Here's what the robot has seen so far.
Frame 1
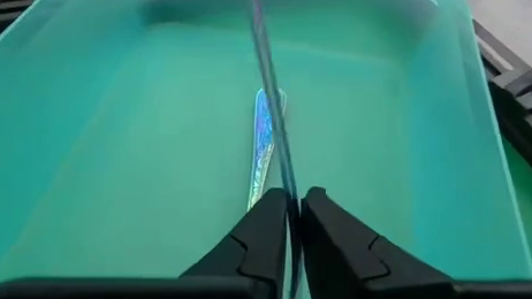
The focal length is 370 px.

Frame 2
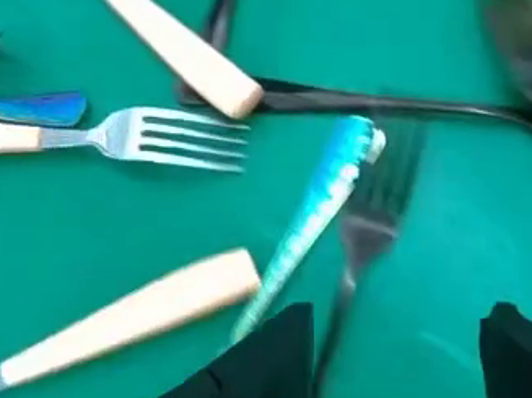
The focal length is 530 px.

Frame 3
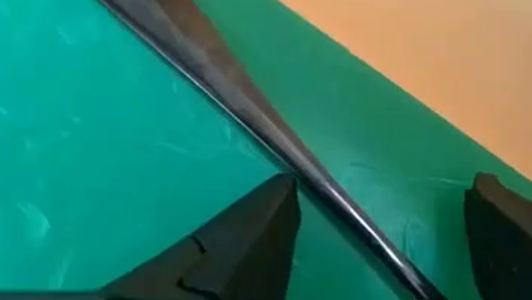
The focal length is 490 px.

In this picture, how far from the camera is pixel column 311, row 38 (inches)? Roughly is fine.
Roughly 5 inches from the viewpoint.
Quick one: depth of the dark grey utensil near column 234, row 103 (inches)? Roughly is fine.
About 5 inches from the camera.
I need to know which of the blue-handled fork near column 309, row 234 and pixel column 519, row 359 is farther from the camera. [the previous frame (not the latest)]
The more distant is the blue-handled fork near column 309, row 234.
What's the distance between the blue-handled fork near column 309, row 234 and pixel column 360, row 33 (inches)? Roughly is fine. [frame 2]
Estimated: 4 inches.
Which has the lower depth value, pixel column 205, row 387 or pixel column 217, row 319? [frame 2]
That would be pixel column 205, row 387.
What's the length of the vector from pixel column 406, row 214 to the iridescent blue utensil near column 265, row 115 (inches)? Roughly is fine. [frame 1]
4 inches or so.
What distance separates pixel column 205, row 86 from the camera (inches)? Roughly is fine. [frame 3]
5 inches from the camera.
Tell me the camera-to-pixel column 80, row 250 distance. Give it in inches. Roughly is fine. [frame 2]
I'd say 10 inches.
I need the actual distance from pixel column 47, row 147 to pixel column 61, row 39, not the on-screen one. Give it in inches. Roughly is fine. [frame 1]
2 inches or so.
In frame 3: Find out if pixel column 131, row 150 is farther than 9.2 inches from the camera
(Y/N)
N.
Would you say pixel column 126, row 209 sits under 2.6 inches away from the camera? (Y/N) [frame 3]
N.
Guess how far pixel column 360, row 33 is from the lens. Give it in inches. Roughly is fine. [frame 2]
Roughly 10 inches from the viewpoint.
